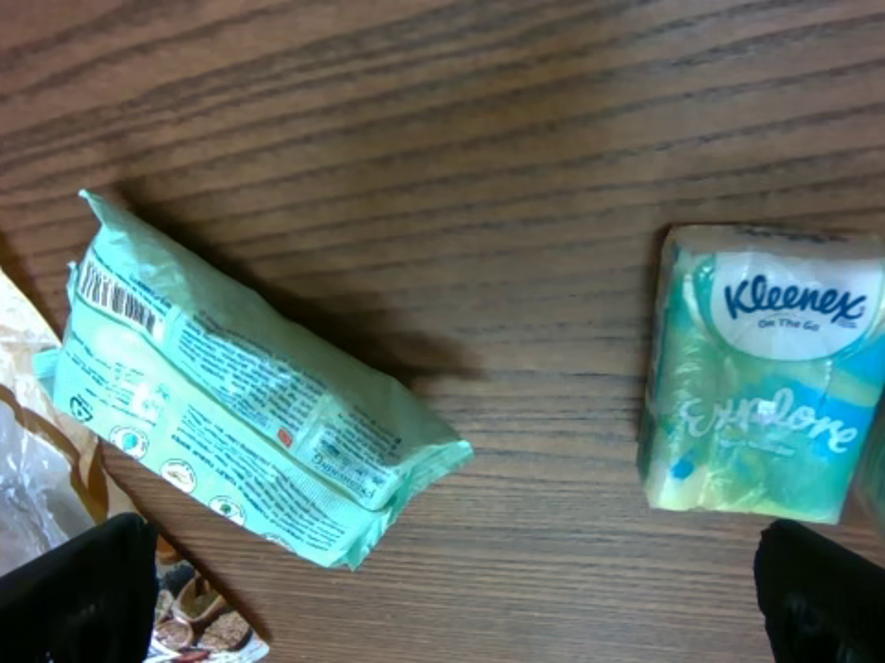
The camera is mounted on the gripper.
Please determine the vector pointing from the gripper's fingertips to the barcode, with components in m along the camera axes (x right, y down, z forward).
(-0.101, -0.046, 0.067)
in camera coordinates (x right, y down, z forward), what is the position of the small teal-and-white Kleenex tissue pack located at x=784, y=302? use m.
(0.070, -0.006, 0.134)
